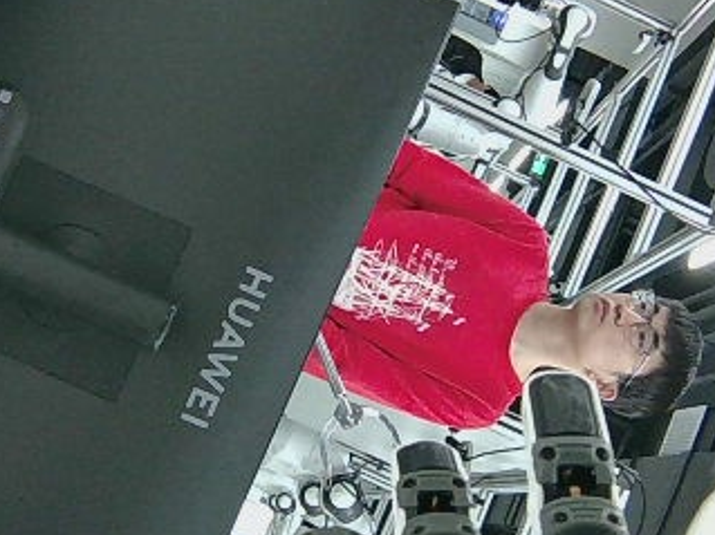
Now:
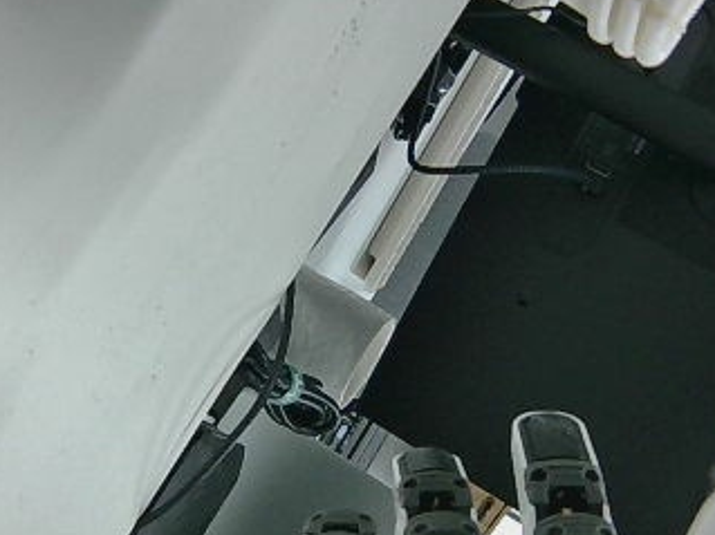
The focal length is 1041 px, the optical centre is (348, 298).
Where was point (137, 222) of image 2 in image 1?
out of view
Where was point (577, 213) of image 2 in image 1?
out of view
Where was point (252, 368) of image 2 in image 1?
out of view
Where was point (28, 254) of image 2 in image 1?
out of view
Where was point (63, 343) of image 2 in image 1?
out of view
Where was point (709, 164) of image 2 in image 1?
out of view
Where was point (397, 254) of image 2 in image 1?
out of view
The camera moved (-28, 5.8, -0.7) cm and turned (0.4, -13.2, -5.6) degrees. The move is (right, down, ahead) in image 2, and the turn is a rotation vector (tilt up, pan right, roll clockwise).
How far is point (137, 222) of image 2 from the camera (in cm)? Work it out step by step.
Match in image 1: out of view, so can't triangulate
Depth ~ 31.9 cm
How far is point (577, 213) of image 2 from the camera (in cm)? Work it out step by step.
Match in image 1: out of view, so can't triangulate
Depth ~ 71.1 cm
